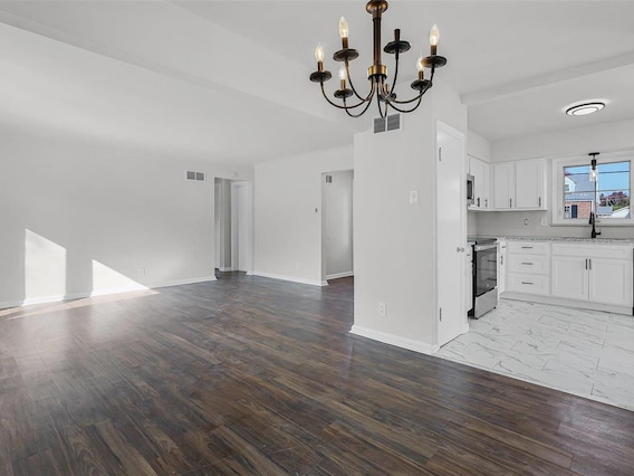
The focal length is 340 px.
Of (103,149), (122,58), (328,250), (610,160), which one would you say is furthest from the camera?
(328,250)

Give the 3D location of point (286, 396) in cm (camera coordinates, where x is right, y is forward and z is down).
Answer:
(-21, 233, 108)

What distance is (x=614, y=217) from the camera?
4.72 metres

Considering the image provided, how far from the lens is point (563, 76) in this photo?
2869 mm

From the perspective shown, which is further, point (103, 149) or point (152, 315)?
point (103, 149)

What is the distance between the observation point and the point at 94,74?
3.05 meters

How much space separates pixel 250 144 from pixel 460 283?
156 inches

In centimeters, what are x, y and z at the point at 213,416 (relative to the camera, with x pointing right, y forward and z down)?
(-63, 211, 110)

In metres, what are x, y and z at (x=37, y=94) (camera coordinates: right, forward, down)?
(-2.79, 3.52, -1.44)

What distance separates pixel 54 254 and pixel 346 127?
4948 millimetres

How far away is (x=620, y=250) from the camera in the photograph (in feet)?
13.5

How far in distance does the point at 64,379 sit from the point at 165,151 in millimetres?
4346

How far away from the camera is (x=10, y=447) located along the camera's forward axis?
187 cm

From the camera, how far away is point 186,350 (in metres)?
3.23

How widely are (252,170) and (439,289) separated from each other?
602 cm

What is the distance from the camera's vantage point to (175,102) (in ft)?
12.2

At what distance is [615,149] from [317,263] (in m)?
4.95

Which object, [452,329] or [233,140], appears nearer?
[452,329]

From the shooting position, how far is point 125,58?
2.16 metres

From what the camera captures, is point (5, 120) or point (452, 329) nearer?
point (452, 329)

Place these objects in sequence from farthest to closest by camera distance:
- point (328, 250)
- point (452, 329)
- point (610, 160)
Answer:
point (328, 250), point (610, 160), point (452, 329)

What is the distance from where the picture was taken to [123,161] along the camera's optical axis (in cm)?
611

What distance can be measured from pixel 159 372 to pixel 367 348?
5.86ft
